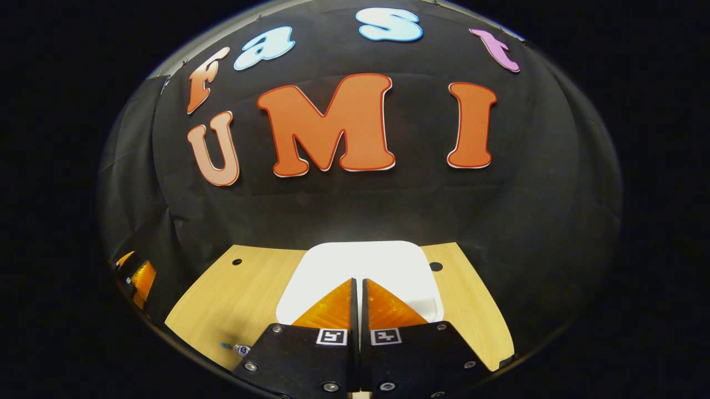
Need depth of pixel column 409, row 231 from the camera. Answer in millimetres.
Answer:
Approximately 574mm
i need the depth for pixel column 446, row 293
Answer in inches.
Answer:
Approximately 15.6in
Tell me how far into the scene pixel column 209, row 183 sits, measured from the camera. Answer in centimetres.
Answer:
Approximately 54.1cm
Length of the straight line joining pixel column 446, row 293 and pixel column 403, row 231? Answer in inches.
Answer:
Approximately 10.7in
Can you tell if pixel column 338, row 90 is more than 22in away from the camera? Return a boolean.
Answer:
False
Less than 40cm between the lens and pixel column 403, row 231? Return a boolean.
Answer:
False
